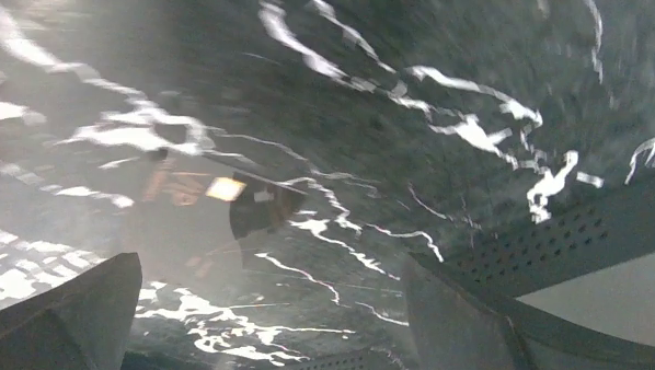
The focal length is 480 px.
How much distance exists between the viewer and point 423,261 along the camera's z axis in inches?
5.43

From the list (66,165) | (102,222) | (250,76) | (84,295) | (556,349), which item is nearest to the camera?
(556,349)

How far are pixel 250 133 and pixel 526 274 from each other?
112 millimetres

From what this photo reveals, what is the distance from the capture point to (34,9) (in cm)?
10.4

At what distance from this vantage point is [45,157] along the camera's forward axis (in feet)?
0.461

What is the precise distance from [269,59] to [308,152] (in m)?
0.036

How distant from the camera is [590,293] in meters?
0.175

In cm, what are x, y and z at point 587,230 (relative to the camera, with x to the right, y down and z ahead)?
(8.8, 1.6, 17.1)

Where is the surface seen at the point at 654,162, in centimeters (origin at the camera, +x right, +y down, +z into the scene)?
(10.2, -0.7, 16.1)

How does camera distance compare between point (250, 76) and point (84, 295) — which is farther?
point (250, 76)

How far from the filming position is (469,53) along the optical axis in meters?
0.123

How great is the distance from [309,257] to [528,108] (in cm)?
9.9

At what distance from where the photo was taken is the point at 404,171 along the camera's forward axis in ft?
0.515

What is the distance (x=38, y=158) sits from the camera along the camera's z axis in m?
0.141

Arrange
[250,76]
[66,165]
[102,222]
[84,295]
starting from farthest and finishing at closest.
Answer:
1. [102,222]
2. [66,165]
3. [250,76]
4. [84,295]

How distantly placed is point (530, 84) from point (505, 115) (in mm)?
11

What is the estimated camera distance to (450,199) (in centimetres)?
17.0

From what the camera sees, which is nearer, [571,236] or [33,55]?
[33,55]

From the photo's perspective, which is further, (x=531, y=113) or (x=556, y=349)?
(x=531, y=113)

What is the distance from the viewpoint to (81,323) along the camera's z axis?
97 mm

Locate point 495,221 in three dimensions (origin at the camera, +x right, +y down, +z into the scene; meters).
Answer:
(0.061, 0.014, 0.182)

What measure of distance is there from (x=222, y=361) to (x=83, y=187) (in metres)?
0.176

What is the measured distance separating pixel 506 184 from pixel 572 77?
4.4 centimetres
